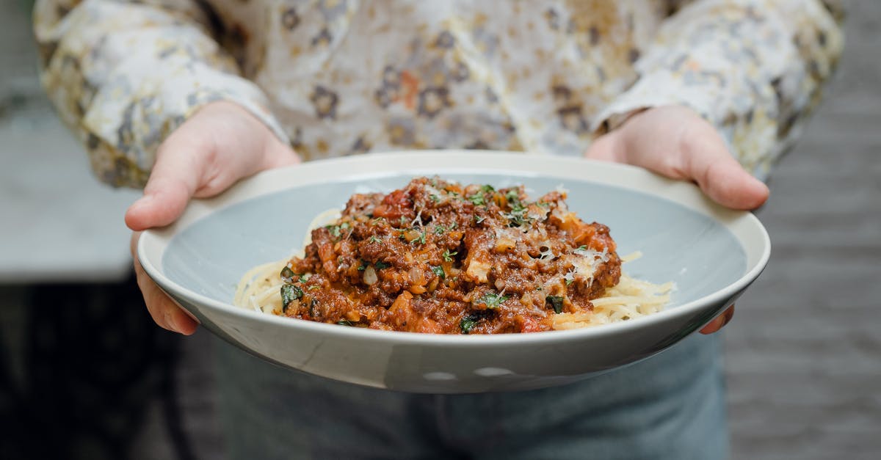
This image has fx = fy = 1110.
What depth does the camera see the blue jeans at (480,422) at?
Approx. 625 millimetres
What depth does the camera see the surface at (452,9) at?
Approx. 642 millimetres
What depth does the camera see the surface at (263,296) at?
Approx. 521 millimetres
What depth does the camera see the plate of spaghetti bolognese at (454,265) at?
Approx. 514 millimetres
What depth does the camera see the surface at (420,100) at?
Approx. 655 millimetres
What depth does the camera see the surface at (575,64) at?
Approx. 662 millimetres
